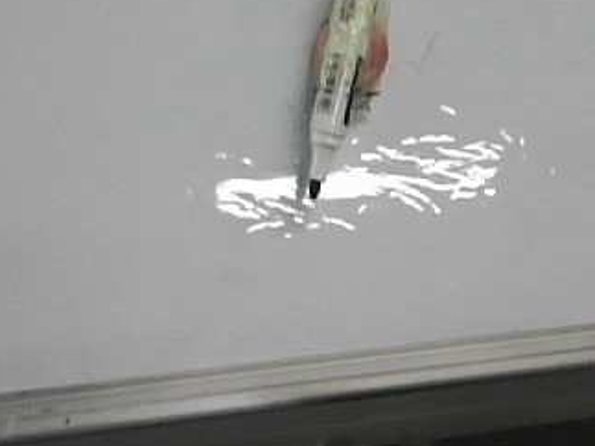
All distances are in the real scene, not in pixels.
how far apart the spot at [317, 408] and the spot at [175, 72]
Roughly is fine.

approx. 145mm

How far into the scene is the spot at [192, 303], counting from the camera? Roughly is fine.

approx. 362mm

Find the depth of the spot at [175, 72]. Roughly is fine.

approx. 362mm

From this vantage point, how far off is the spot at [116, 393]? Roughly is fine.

approx. 357mm

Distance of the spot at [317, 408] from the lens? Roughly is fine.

approx. 369mm

